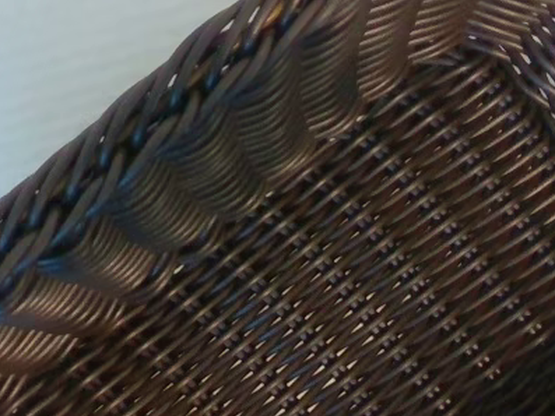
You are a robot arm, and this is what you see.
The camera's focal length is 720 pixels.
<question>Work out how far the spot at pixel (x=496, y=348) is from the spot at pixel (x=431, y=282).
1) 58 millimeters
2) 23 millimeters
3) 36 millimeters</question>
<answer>3) 36 millimeters</answer>
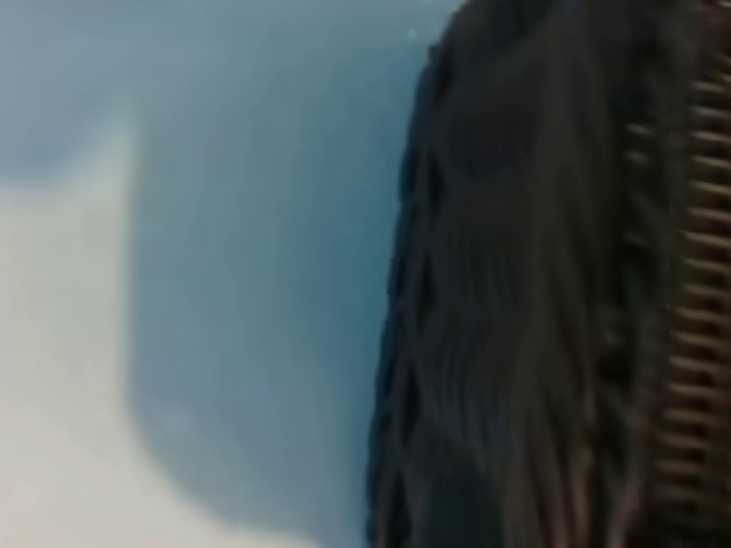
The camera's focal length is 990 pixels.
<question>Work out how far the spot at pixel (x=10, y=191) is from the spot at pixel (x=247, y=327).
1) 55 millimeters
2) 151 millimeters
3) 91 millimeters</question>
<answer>1) 55 millimeters</answer>
